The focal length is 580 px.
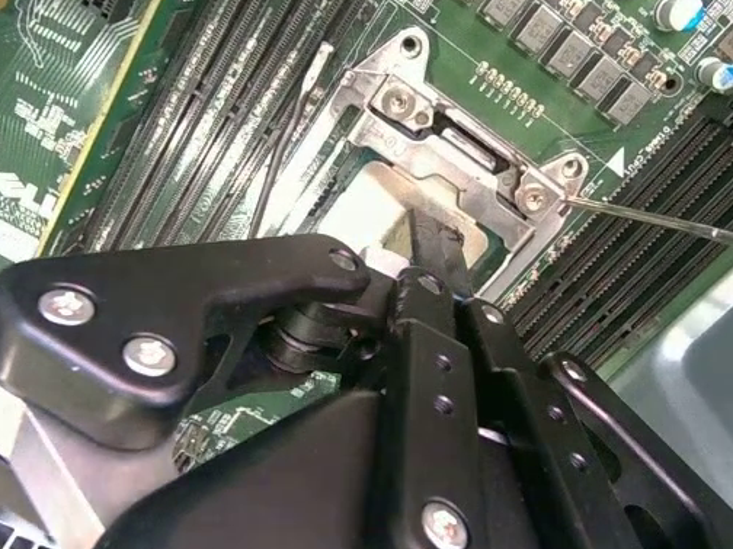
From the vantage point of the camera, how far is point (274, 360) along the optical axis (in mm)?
110

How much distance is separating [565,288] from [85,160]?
13.8cm

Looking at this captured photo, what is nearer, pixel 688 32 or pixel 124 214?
pixel 688 32

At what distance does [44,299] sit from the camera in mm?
69

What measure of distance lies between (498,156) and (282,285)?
0.289 feet

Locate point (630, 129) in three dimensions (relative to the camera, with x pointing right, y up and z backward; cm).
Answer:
(7.3, 4.0, -15.7)

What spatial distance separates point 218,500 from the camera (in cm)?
6.1

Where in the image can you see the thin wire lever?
[693,227]

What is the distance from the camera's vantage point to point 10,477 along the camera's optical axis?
0.08m

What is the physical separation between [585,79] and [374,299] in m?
0.08

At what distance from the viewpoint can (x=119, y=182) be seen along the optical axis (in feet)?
0.55

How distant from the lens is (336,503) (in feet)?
0.22

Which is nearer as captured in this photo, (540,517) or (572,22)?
(540,517)

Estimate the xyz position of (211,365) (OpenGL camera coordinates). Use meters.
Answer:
(-0.026, -0.015, -0.097)

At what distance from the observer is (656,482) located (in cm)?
9.8

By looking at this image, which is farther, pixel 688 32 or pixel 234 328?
pixel 688 32

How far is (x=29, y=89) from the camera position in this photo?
0.519ft

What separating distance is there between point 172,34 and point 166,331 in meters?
0.09
